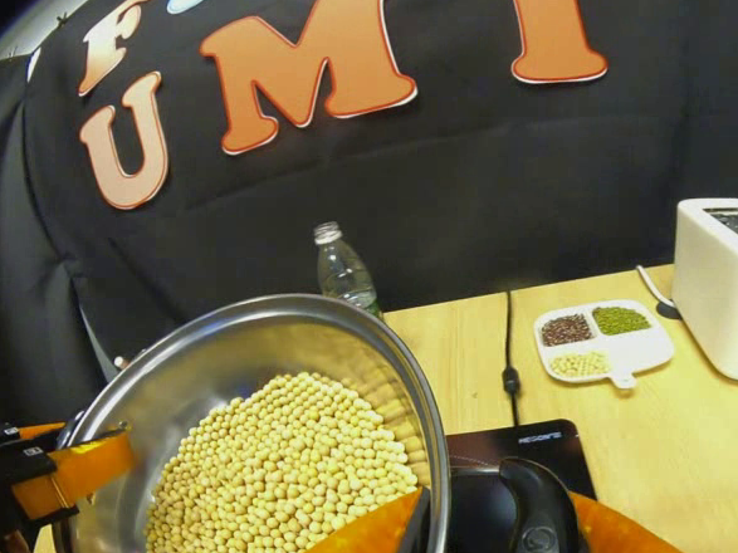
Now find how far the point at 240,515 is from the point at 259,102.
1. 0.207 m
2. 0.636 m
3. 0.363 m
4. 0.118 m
2. 0.636 m
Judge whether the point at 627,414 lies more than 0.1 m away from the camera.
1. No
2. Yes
2. Yes
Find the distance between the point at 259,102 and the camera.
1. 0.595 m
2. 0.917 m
1. 0.595 m
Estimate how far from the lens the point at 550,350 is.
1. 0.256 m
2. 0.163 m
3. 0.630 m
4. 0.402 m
4. 0.402 m
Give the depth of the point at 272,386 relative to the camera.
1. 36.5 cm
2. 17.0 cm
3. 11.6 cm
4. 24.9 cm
4. 24.9 cm
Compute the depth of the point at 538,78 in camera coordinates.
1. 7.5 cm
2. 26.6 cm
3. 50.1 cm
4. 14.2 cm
3. 50.1 cm
